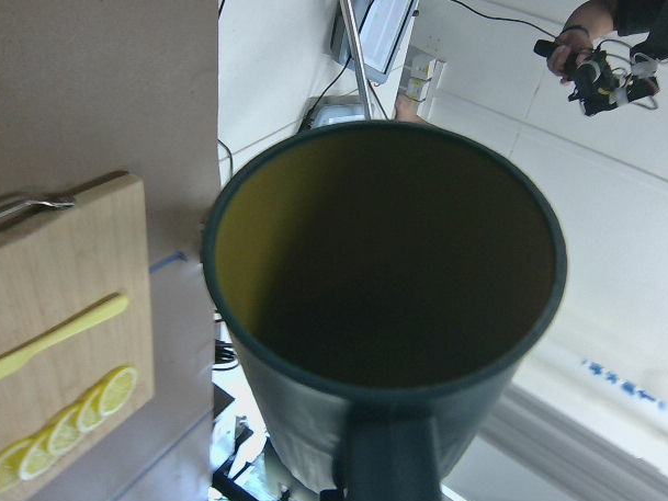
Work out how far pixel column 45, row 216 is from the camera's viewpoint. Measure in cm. The depth is 39.0 centimetres.
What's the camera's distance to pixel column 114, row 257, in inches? 18.3 inches, roughly.
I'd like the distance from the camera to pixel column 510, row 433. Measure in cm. Pixel column 510, row 433 sits about 46.3 centimetres away.
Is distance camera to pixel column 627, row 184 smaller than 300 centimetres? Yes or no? yes
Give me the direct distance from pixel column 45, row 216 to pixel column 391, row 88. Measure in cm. Looks like 86.4 centimetres.
